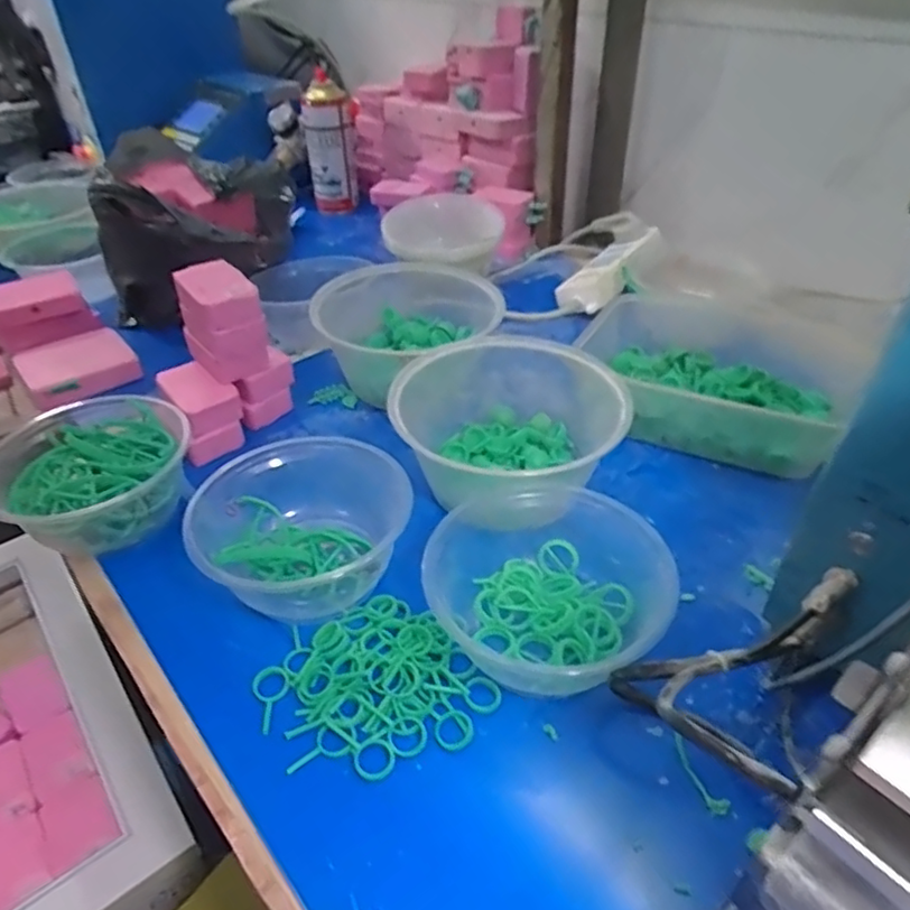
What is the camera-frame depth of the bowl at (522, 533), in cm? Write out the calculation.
Edge pixels: (422, 587), (679, 587)
True span parallel to the image plane ≈ 15.3 cm
Span in pixels = 679 - 422 = 257 px
Focal length ≈ 670 px
Distance = focal length × true span / span in pixels = 670 × 15.3 / 257 = 39.9 cm
